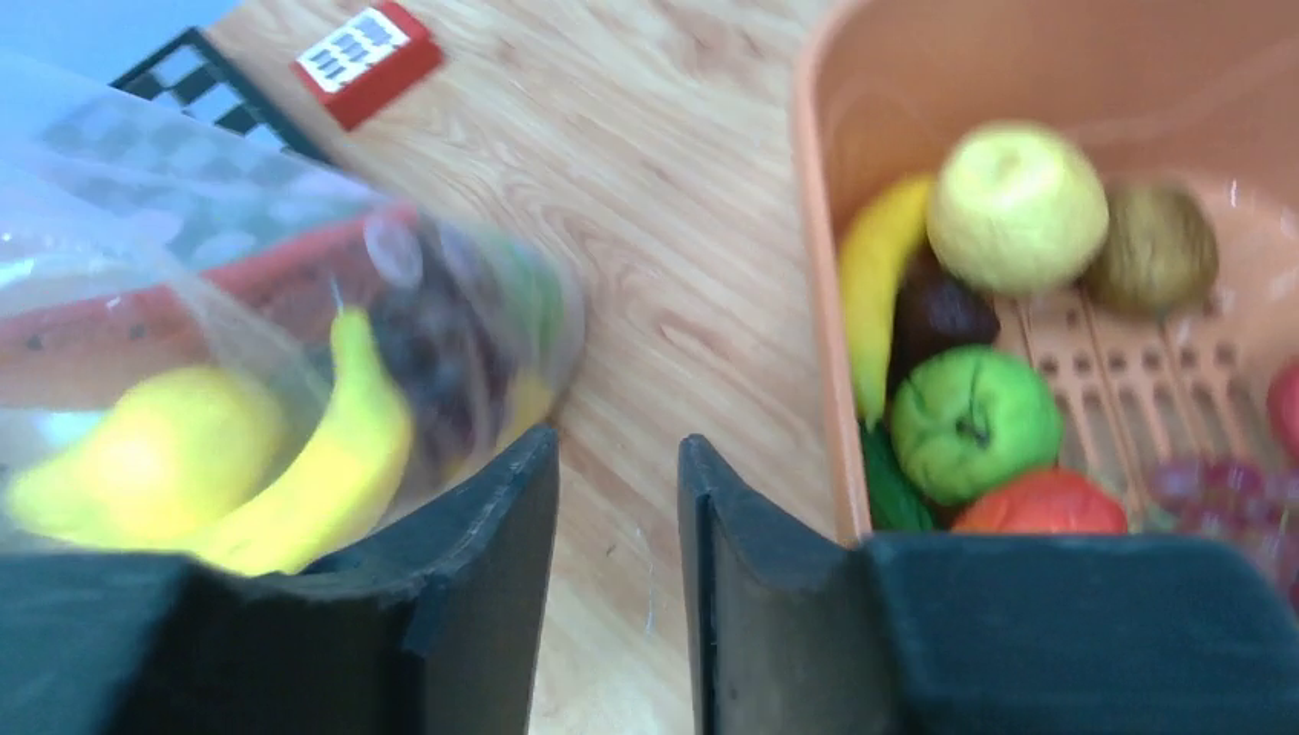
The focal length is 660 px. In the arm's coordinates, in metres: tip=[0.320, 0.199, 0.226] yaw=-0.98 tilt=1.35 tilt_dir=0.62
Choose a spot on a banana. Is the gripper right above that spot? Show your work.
Banana: at (886, 233)
Going straight down, the gripper lands at: (693, 583)
Gap right in the picture ≈ 0.100 m
Gap up in the picture ≈ 0.135 m
Picture right, in the arm's axes = (cos(yaw), sin(yaw)) = (cos(-0.98), sin(-0.98)) = (0.557, -0.830)
Picture up, in the arm's axes = (-sin(yaw), cos(yaw)) = (0.830, 0.557)
Move = gap right × picture right + gap up × picture up = 0.100 × (0.557, -0.830) + 0.135 × (0.830, 0.557) = (0.168, -0.008) m
Target = tip + move = (0.320, 0.199) + (0.168, -0.008) = (0.488, 0.191) m
Distance to move = √(0.168² + (-0.008)²) = 0.168 m
Lined up (within 0.02 m)? 0.168 ≥ 0.02, so no
